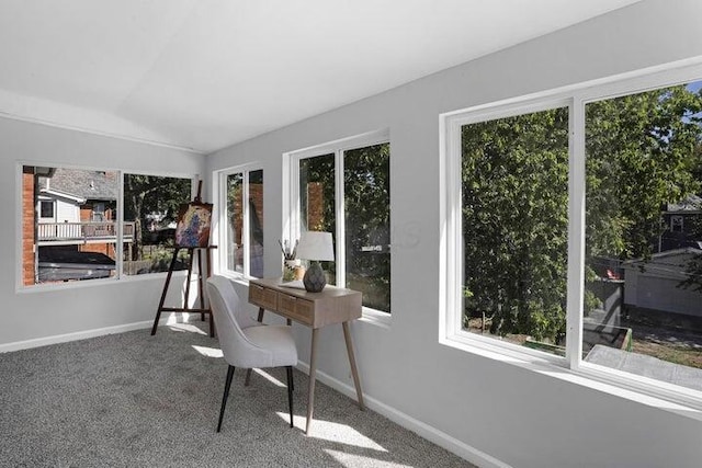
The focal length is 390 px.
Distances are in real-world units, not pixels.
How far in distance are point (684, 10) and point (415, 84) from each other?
1346mm

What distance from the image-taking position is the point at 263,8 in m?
2.00

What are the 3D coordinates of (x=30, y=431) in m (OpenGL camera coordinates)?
(-2.06, -1.27, -2.49)

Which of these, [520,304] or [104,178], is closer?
[520,304]

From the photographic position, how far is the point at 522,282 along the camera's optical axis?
2193 millimetres

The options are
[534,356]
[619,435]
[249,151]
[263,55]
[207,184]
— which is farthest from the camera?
[207,184]

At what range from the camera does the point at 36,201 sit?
417cm

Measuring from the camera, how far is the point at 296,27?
214 cm

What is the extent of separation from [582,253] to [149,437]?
2751 mm

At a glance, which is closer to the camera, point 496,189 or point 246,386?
point 496,189

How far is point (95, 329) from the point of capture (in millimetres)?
4562

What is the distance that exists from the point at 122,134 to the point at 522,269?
462 centimetres

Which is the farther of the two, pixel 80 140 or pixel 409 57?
pixel 80 140

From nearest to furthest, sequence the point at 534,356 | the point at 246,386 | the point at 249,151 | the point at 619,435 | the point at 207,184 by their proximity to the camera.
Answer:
1. the point at 619,435
2. the point at 534,356
3. the point at 246,386
4. the point at 249,151
5. the point at 207,184

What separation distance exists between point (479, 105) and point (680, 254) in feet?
3.91

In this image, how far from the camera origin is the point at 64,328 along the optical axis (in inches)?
171

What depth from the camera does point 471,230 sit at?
2.41 metres

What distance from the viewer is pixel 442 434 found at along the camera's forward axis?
2379mm

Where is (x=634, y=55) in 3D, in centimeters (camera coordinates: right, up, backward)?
(119, 75, -163)

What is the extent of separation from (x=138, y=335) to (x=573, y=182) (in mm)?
4692

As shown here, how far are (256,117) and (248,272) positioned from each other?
74.7 inches

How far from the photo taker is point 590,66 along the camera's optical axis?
1754 mm

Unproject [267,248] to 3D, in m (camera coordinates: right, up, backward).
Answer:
(-0.89, -0.15, -4.08)
